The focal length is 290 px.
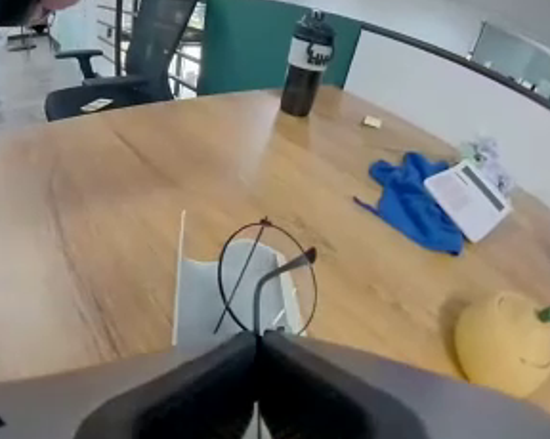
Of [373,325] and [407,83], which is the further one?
[407,83]

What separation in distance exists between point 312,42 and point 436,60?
0.42 metres

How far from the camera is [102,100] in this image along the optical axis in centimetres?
107.0

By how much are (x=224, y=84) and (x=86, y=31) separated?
2359 mm

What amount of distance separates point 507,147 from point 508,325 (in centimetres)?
64.4

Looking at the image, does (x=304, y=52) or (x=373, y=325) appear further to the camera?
(x=304, y=52)

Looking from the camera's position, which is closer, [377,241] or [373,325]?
[373,325]

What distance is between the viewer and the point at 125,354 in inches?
7.17

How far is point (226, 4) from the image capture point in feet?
3.19

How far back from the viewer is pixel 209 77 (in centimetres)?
119.0

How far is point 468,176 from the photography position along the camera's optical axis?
0.46 meters

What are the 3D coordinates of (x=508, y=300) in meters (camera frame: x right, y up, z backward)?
(0.225, -0.082, -0.235)

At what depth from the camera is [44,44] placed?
10.185 feet

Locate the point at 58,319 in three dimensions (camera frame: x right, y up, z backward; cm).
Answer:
(-16.3, -8.0, -18.2)

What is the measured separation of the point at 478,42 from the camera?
3.90 m

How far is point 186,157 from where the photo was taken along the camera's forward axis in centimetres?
38.2

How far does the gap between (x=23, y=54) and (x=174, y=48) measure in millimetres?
3755

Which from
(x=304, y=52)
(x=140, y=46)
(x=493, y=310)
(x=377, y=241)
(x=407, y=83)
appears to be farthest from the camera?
(x=140, y=46)

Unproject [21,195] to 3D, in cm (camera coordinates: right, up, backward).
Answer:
(-28.0, 2.1, -25.2)

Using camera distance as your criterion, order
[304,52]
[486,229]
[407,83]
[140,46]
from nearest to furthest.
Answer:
[486,229]
[304,52]
[407,83]
[140,46]

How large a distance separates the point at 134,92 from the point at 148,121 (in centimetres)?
88.1

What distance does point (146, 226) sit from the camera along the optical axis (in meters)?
0.27

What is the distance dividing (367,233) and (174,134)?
12.58 inches
